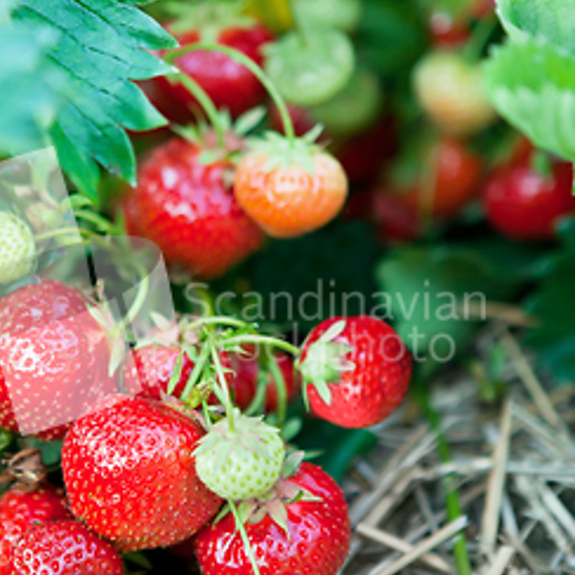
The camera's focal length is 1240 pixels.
(1) What's the range from the camera to the unripe green strawberry located at [241, 458]? Give it in centimeters. Reply in plain English.
Solution: The unripe green strawberry located at [241, 458] sits 25.1 cm from the camera.
(2) the strawberry cluster located at [137, 463] or pixel [470, 566] nearer to camera
Reply in plain English.
Solution: Comparing the strawberry cluster located at [137, 463] with pixel [470, 566], the nearer to the camera is the strawberry cluster located at [137, 463].
(3) Is the gap between the camera and the small red berry located at [279, 543] smaller than 20 cm? True or false?
Solution: False
(4) Ranking pixel [399, 505] and pixel [225, 465] by distance from the camera, which comes out farther? Reply in plain English.
Solution: As for pixel [399, 505] and pixel [225, 465], the farther away is pixel [399, 505].
(5) I want to know how far the green leaf located at [88, 45] is from the camera. Give it in centimeters. Reply in plain English.
Solution: Measured from the camera, the green leaf located at [88, 45] is 26.2 cm away.
(6) Estimate depth: the ripe red strawberry located at [137, 474]. Give it in centimeters. Reply in plain English.
Solution: In camera coordinates, the ripe red strawberry located at [137, 474] has a depth of 25.5 cm.
